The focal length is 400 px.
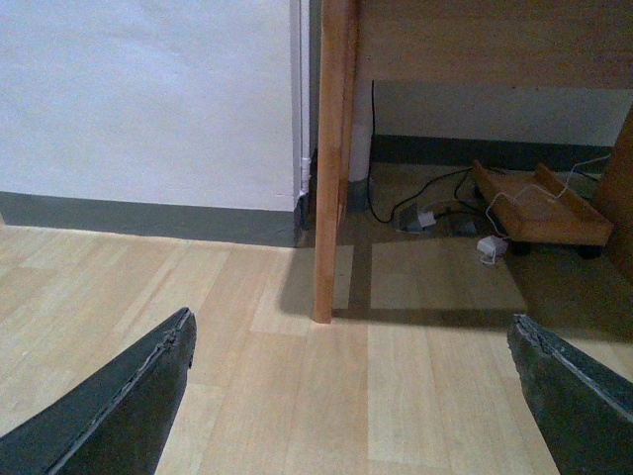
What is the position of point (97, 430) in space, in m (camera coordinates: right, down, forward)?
(-0.036, 0.031, 0.064)

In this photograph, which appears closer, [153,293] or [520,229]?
[153,293]

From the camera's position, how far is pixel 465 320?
853 mm

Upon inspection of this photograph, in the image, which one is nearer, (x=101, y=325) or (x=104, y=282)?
(x=101, y=325)

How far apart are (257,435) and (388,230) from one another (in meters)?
0.733

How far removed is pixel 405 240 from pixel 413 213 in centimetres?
17.0

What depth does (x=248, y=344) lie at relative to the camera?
781mm

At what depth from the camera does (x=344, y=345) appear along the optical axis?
2.558 ft

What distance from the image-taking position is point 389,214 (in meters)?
1.274

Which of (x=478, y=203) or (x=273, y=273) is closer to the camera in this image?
(x=273, y=273)

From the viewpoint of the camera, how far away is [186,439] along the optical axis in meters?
0.606

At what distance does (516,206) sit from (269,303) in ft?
2.456

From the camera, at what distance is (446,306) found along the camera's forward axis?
0.891 m

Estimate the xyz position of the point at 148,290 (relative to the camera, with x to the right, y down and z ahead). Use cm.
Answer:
(-39.0, 11.1, 91.9)

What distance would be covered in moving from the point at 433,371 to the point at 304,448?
0.913 ft

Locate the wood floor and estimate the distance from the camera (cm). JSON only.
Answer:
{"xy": [248, 397], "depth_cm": 67.5}

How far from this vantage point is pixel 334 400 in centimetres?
66.8

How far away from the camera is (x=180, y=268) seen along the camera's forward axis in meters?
0.992
